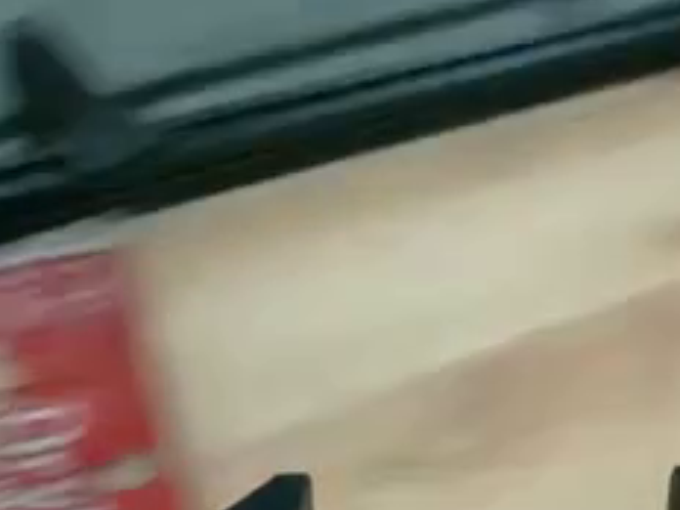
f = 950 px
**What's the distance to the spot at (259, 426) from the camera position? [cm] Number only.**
25.3

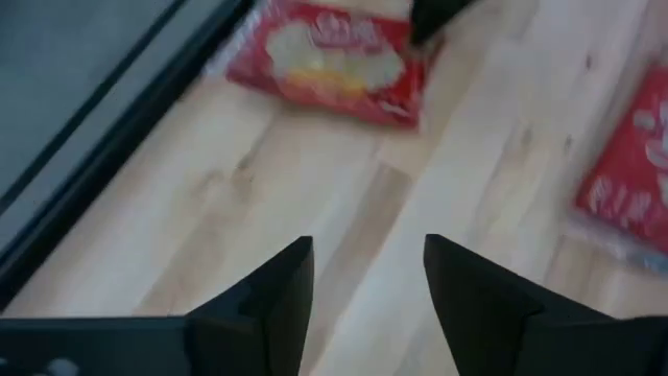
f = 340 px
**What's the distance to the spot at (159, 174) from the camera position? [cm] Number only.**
28.7

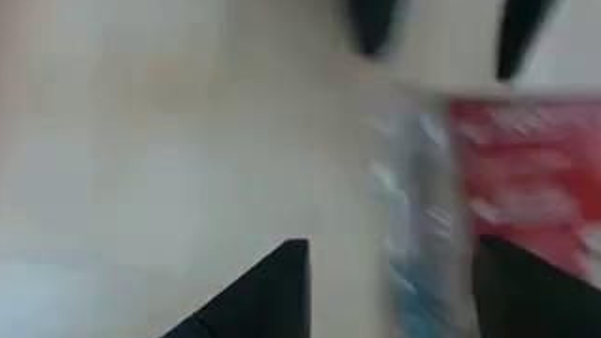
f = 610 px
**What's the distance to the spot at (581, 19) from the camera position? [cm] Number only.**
18.5

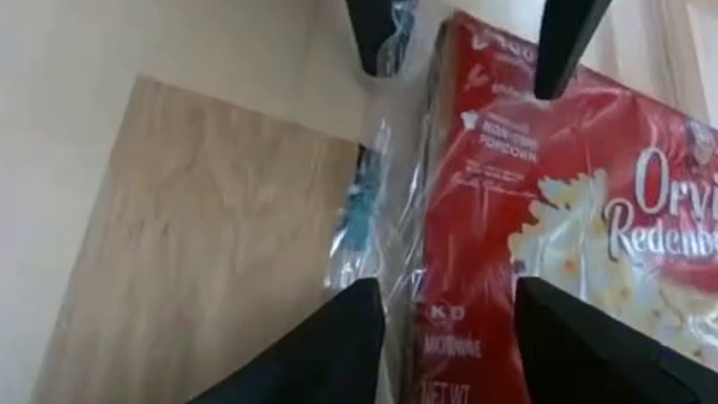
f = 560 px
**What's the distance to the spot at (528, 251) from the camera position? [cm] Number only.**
12.1

